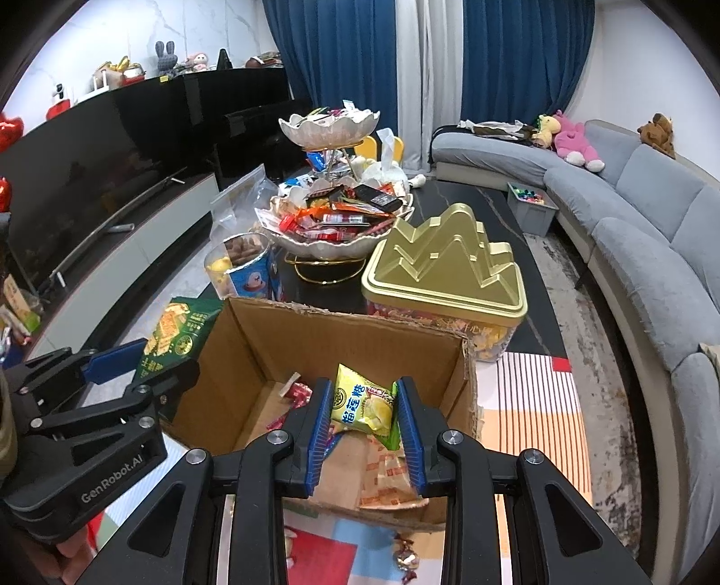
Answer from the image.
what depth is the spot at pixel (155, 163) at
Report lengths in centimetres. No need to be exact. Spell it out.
One hundred eleven centimetres
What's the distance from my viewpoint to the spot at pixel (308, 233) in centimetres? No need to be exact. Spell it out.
Forty-two centimetres
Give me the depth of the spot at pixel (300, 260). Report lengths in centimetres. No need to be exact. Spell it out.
Forty-two centimetres
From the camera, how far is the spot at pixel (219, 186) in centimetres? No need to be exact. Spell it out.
One hundred forty centimetres
